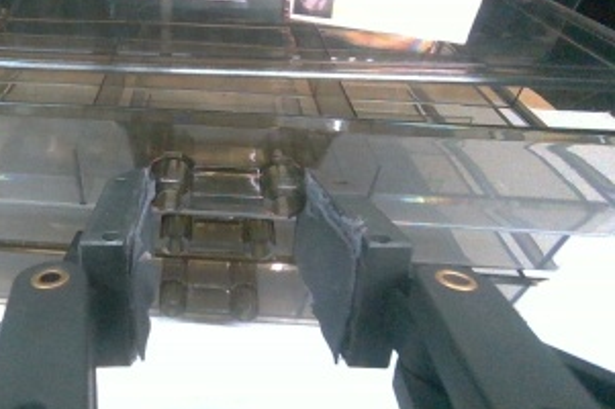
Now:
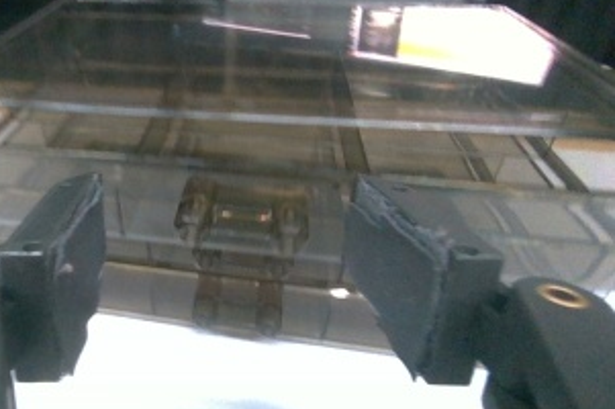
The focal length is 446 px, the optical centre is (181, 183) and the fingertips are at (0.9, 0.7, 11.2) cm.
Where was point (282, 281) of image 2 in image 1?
[258, 260]
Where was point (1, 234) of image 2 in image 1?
out of view
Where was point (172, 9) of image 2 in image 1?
out of view
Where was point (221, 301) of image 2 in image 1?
[190, 286]
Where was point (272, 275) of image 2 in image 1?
[246, 253]
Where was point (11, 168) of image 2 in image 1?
out of view
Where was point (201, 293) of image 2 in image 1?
[166, 279]
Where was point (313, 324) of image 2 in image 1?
[290, 302]
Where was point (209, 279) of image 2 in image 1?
[174, 263]
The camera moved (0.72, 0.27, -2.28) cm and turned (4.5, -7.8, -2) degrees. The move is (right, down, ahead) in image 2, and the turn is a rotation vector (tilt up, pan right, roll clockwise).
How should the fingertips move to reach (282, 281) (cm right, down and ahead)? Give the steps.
Match in image 1: (258, 260)
Lens distortion: small
Without the rotation = (258, 260) rotated by (-4.5, 7.8, 2) degrees = (321, 304)
Parallax in x = 321 - 282 = 39 px
Pixels from centre = 321 - 181 = 140 px
Depth = (focal length * move right - pixels from centre * move ahead) / parallax = (446 * 0.72 - 140 * (-2.28)) / 39 = (321.12 - (-319.2)) / 39 = 640.32 / 39 = 16.4 cm
Right of the camera = (x - centre x) * depth / focal length = (282 - 181) * 16.4 / 446 = 3.7 cm
Down from the camera = (y - centre y) * depth / focal length = (281 - 183) * 16.4 / 446 = 3.6 cm
Offset = (right, down, depth) - fingertips = (3.7, 3.6, 16.4) - (0.9, 0.7, 11.2) = (2.8, 2.9, 5.2) cm
Between the fingers? no
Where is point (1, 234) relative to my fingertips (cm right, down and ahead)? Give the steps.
Match in image 1: out of view, so can't triangulate
Depth: about 18.0 cm
Right of the camera = (x - centre x) * depth / focal length = (1 - 181) * 18.0 / 446 = -7.3 cm
Down from the camera = (y - centre y) * depth / focal length = (234 - 183) * 18.0 / 446 = 2.1 cm
Offset = (right, down, depth) - fingertips = (-7.3, 2.1, 18.0) - (0.9, 0.7, 11.2) = (-8.2, 1.4, 6.8) cm
Between the fingers? no
